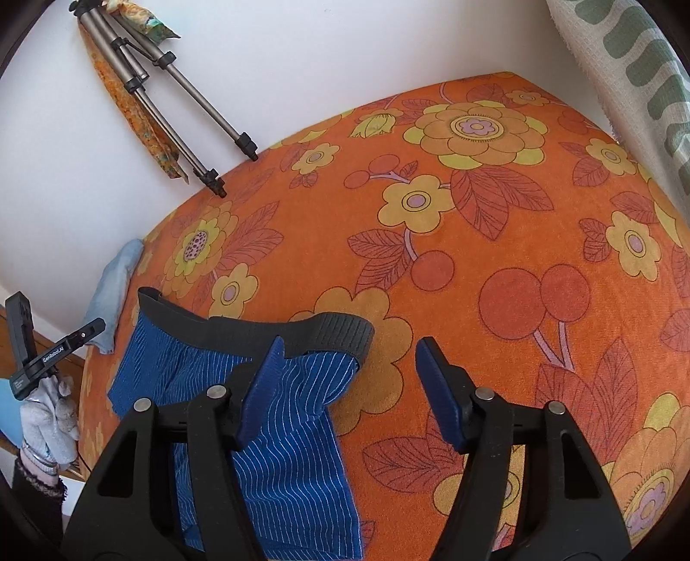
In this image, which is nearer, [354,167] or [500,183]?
[500,183]

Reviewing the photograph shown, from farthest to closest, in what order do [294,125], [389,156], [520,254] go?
1. [294,125]
2. [389,156]
3. [520,254]

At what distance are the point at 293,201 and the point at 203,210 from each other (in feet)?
0.708

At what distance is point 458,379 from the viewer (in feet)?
0.262

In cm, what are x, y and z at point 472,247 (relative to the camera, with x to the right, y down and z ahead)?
(9.2, -1.8, 17.8)

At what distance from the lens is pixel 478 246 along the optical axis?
177 mm

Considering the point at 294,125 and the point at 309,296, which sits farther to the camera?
the point at 294,125

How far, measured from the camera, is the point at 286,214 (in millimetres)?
286

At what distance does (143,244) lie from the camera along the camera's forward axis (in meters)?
0.507

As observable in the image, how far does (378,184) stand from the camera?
0.833ft

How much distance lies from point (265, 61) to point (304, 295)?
362 millimetres

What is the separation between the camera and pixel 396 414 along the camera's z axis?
140 mm

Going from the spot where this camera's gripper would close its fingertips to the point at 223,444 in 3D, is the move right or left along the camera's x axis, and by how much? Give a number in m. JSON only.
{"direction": "left", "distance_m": 0.033}

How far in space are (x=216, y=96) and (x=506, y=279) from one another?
1.531ft

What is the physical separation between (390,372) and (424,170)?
189mm

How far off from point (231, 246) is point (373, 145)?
212mm

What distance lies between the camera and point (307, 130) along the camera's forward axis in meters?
0.400

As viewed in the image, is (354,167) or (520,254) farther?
(354,167)

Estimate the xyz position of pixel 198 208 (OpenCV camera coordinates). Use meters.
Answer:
(-0.272, -0.116, 0.423)

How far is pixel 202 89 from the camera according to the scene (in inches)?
12.17

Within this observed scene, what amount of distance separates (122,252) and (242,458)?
558 millimetres

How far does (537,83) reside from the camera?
0.301 metres

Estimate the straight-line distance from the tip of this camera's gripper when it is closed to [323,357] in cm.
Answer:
2.0

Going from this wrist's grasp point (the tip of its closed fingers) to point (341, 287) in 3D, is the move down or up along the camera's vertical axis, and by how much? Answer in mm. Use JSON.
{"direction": "up", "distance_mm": 25}

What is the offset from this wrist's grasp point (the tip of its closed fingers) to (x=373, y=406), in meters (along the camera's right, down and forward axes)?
(0.015, 0.047, 0.019)

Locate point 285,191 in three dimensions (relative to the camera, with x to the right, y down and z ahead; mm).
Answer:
(-77, -100, 314)

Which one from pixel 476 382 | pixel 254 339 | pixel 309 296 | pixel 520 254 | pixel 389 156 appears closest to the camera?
pixel 476 382
